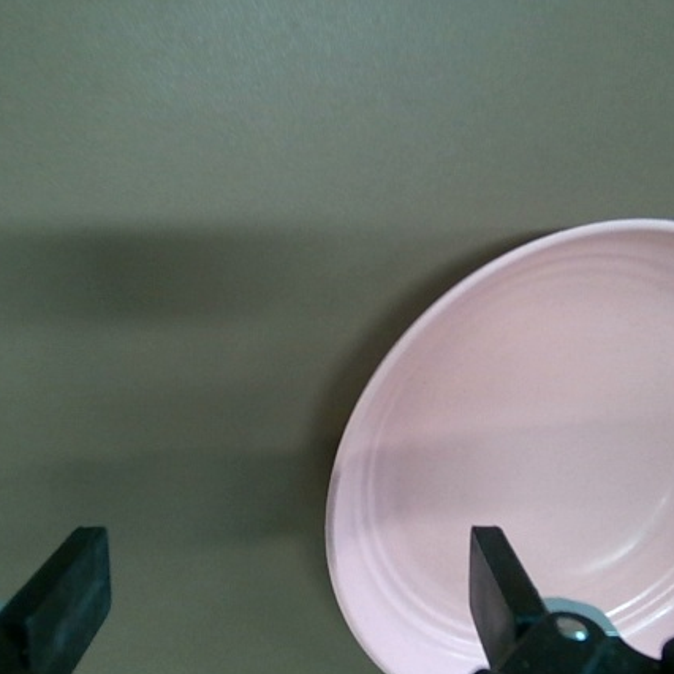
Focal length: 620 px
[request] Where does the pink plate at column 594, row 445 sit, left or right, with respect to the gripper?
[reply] right
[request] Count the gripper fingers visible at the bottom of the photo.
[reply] There are two gripper fingers visible.
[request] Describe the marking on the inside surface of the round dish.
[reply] It has faint concentric rings running around the inside near its rim.
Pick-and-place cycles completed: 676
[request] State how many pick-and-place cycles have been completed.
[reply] 676 pick-and-place cycles have been completed.
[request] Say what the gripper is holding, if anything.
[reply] Nothing
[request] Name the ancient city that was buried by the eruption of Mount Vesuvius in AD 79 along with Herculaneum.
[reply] Pompeii
